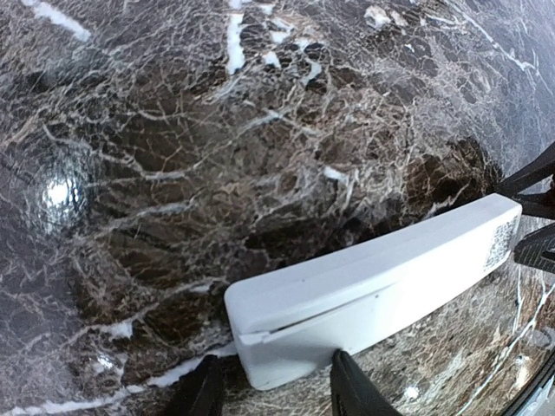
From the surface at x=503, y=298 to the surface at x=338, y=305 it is 6.7 inches.
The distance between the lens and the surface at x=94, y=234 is 3.3 inches.
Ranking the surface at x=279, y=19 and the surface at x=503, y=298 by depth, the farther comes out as the surface at x=503, y=298.
